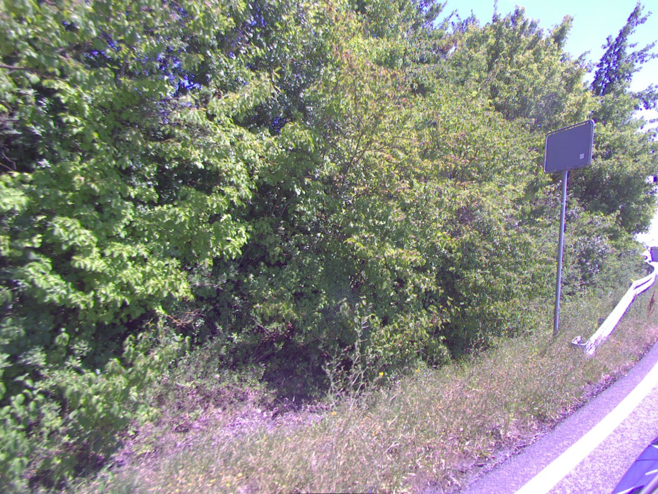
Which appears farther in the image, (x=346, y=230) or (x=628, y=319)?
(x=628, y=319)

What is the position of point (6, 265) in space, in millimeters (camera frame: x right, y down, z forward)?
(-2641, 148, 3390)

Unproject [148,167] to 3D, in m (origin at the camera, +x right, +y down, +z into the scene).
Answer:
(-2.23, -0.94, 5.06)

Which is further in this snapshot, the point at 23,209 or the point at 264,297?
the point at 264,297

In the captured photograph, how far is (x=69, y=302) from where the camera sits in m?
3.18

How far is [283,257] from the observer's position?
214 inches

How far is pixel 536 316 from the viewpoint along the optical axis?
28.1 feet

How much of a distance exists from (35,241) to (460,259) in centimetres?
515

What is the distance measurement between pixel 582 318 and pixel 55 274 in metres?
7.60

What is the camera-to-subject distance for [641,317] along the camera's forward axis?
298 inches

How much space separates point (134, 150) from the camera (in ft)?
13.2

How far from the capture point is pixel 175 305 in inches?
214

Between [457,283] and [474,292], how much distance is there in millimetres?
671

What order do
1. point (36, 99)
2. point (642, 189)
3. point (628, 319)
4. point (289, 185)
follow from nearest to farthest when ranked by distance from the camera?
point (36, 99), point (289, 185), point (628, 319), point (642, 189)

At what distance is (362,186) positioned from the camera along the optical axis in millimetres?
5338

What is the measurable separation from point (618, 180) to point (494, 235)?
9586mm

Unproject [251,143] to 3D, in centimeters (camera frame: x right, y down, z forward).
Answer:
(-86, -110, 451)

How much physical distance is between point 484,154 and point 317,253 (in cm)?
341

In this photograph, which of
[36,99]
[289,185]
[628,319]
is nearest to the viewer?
[36,99]

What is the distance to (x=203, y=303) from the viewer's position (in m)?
5.21

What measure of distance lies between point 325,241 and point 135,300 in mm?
2267

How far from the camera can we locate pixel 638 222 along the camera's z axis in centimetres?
1410

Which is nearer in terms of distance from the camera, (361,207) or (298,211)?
(361,207)
